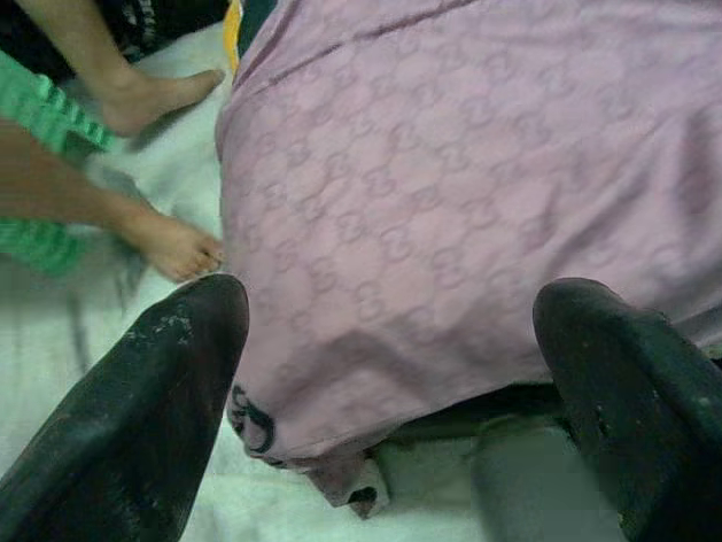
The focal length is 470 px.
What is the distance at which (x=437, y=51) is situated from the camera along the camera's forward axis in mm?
222

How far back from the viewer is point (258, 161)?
0.241 meters

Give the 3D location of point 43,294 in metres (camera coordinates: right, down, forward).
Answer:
(-0.579, 0.043, 0.849)

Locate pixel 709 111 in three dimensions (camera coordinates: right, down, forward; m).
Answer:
(0.123, -0.056, 0.163)

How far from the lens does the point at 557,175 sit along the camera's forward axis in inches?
6.85

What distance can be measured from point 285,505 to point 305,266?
1.618ft

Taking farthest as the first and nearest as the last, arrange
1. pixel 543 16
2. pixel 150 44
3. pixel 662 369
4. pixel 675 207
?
pixel 150 44 → pixel 543 16 → pixel 675 207 → pixel 662 369

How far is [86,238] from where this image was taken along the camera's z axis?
2.860ft

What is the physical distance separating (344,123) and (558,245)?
0.115m

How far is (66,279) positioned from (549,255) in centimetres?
91.3

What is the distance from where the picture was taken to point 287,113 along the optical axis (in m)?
0.242

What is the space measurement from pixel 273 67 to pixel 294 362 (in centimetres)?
17.5

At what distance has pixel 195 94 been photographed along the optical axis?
0.909 m

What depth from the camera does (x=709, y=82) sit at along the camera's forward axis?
172 mm

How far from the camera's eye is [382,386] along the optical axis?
0.189 m

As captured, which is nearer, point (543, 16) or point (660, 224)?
point (660, 224)

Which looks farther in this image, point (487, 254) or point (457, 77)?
point (457, 77)

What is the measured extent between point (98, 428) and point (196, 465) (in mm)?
25

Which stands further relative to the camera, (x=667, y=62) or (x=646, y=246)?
(x=667, y=62)

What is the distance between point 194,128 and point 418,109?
803 mm

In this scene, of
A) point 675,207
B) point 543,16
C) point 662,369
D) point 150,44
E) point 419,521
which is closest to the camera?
point 662,369

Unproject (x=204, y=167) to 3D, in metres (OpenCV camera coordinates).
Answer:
(-0.288, -0.191, 0.859)

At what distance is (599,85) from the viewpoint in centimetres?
18.8
